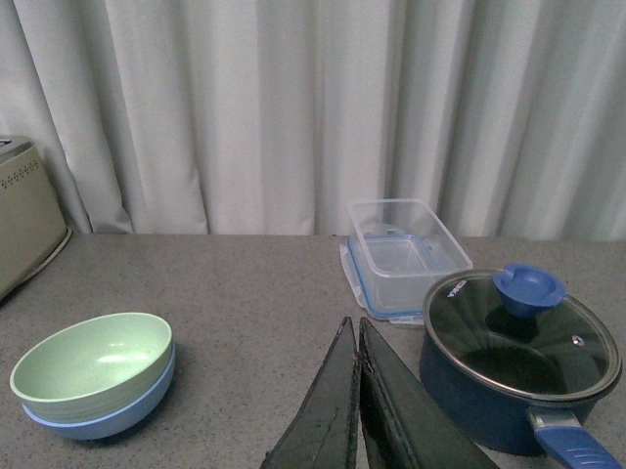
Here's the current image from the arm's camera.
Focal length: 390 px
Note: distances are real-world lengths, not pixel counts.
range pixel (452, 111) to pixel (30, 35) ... 60 cm
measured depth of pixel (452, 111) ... 60 cm
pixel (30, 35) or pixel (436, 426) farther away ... Pixel (30, 35)
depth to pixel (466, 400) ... 34 cm
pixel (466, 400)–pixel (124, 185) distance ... 61 cm
